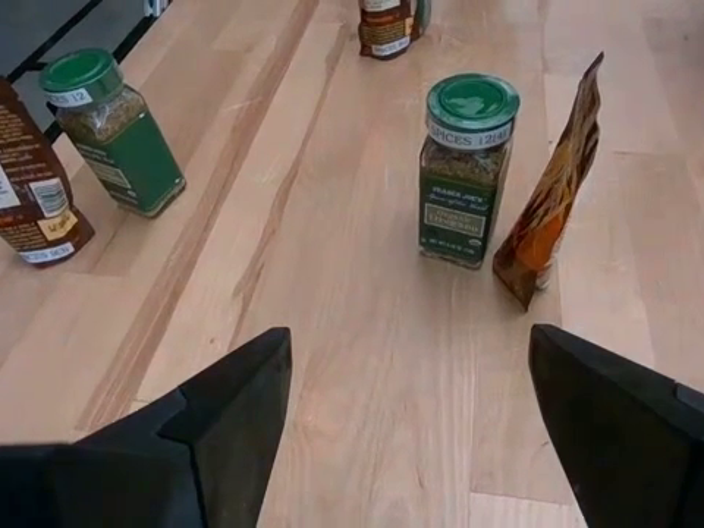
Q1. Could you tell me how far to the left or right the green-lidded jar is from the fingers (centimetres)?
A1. Right by 4 cm

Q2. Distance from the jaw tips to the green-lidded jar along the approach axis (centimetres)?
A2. Approx. 14 cm

